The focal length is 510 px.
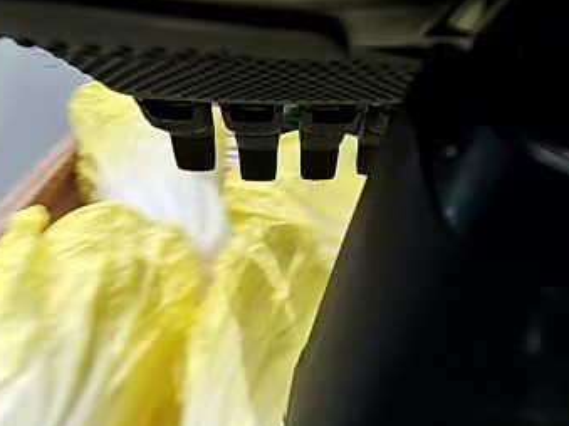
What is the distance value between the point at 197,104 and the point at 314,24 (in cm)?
7.4

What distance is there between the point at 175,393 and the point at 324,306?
154mm

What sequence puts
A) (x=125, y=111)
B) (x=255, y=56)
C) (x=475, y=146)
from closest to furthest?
(x=475, y=146) < (x=255, y=56) < (x=125, y=111)

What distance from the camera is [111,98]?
348mm

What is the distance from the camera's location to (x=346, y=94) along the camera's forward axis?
83mm

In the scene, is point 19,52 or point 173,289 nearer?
point 173,289

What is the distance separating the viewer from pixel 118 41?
0.07m

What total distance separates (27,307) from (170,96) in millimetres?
132

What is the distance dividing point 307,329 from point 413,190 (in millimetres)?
178

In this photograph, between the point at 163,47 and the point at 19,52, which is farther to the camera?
the point at 19,52

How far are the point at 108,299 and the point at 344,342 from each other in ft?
0.52

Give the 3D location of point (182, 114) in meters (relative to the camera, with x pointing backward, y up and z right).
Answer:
(-0.132, 0.025, -0.026)

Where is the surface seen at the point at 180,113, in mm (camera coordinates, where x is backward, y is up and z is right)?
(-131, 25, -27)

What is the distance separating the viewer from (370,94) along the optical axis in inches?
3.22

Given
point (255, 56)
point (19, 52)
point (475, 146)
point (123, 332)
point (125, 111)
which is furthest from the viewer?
point (19, 52)

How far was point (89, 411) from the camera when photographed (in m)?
0.17

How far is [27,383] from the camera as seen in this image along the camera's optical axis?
163 millimetres

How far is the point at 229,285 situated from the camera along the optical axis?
0.718 ft

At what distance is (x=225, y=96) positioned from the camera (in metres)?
0.09

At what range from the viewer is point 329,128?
4.92 inches

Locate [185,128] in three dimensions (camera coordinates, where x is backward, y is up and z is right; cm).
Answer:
(-13.9, 2.3, -2.7)

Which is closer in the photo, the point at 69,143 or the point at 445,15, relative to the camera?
the point at 445,15

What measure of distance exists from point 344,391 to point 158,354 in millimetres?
154
